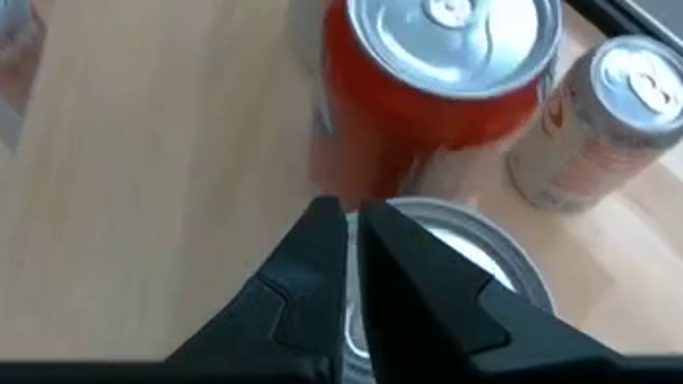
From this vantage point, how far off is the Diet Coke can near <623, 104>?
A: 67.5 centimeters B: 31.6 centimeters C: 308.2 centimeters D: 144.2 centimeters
B
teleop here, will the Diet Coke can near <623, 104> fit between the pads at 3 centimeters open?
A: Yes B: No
B
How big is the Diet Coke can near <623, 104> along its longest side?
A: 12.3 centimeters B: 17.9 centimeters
A
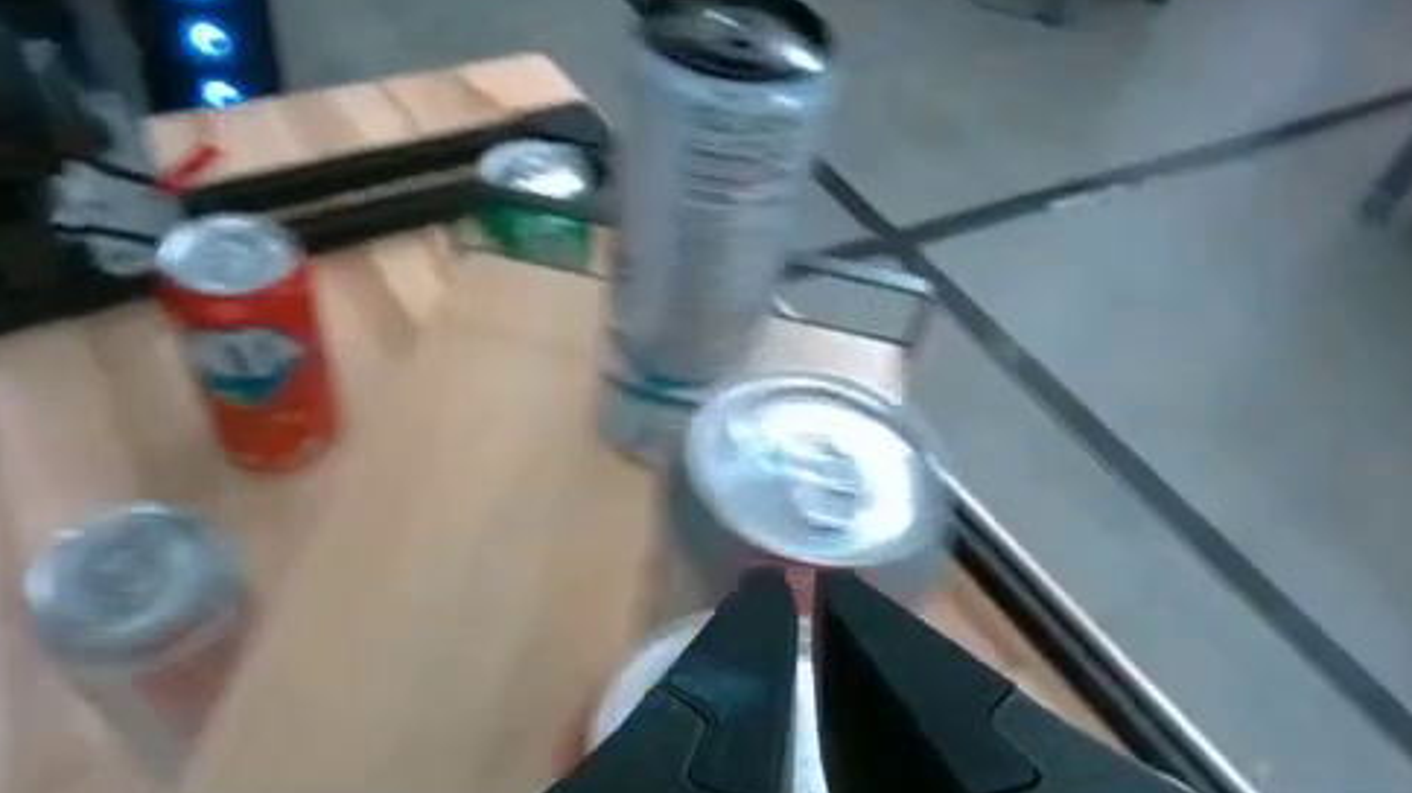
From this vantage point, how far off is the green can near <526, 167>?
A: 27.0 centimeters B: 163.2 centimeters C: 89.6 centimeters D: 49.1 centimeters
D
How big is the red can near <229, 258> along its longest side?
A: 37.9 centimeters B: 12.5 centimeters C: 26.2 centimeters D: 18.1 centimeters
B
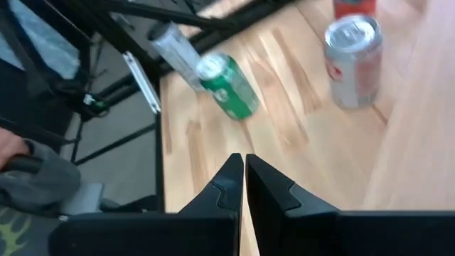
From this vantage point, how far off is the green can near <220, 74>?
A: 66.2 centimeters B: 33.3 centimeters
B
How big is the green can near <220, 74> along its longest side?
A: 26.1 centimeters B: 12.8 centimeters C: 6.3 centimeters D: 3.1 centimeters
B
